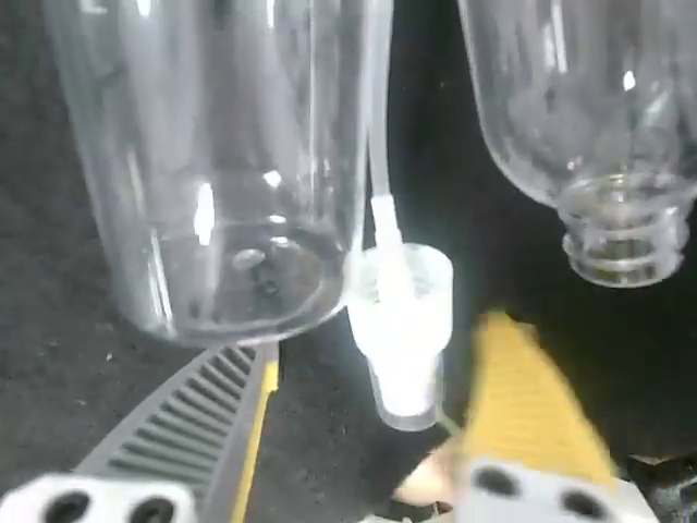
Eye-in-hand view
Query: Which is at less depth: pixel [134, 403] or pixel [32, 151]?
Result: pixel [32, 151]
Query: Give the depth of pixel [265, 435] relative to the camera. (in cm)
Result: 14.3 centimeters
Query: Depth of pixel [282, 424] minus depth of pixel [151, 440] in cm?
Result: 5.5 centimeters
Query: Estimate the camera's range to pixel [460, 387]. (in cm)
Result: 13.6 centimeters
